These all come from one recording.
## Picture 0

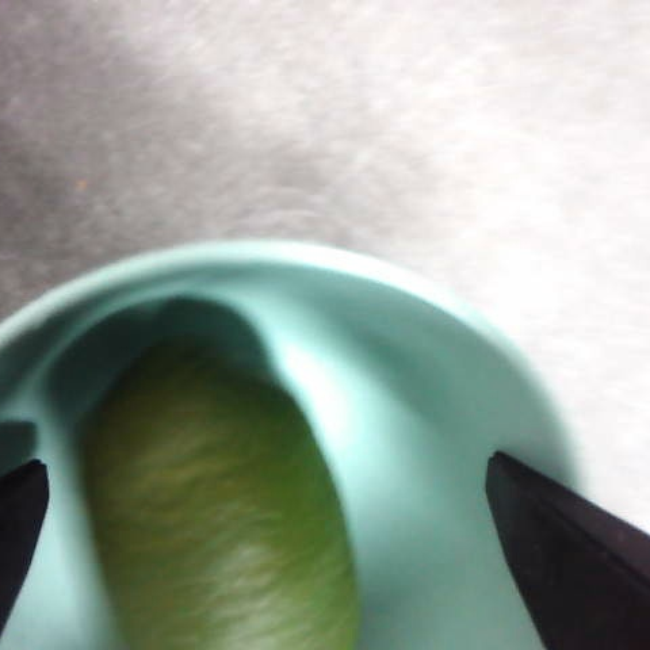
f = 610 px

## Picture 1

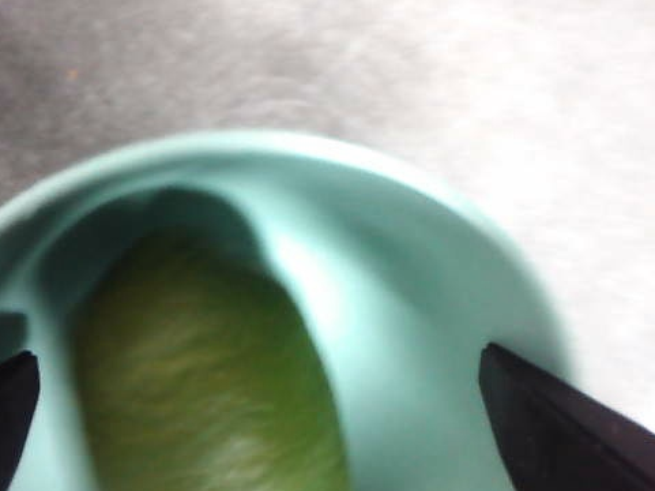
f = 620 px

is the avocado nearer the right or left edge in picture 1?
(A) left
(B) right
(A) left
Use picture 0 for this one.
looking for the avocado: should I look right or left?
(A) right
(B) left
(B) left
